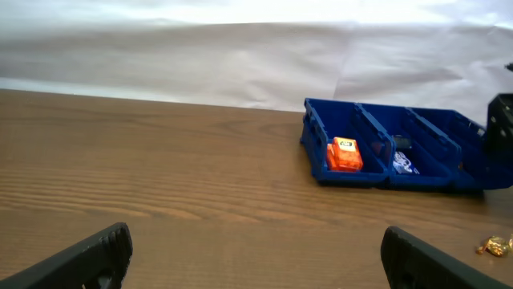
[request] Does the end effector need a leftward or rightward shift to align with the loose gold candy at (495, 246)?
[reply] From what I can see, right.
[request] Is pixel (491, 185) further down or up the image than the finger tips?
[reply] In the image, pixel (491, 185) appears further up.
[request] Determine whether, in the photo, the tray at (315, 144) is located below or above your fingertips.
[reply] In the photo, the tray at (315, 144) is above the fingertips.
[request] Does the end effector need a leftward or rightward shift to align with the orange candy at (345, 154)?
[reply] From what I can see, right.
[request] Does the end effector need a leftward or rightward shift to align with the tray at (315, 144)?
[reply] From what I can see, right.
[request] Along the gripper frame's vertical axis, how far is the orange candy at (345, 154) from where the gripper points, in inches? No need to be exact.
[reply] It's 4 in down.
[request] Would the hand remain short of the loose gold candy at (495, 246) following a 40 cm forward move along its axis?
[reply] No
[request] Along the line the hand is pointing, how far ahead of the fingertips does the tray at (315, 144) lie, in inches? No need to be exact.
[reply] Around 12 in forward.
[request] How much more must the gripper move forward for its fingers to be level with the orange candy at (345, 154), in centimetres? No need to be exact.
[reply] 28 cm more.
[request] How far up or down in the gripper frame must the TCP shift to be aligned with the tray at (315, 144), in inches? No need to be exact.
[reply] The gripper should go 4 in down.
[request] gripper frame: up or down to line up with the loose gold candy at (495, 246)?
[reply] Go down.
